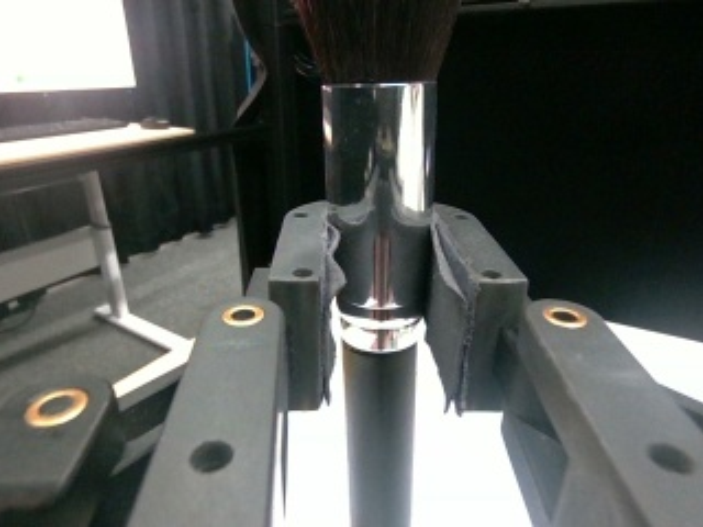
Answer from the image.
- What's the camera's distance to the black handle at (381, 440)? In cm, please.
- 11.1 centimetres
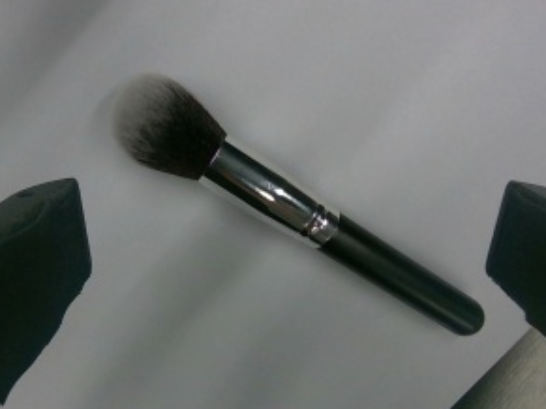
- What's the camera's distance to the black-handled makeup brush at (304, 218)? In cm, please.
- 14.6 centimetres
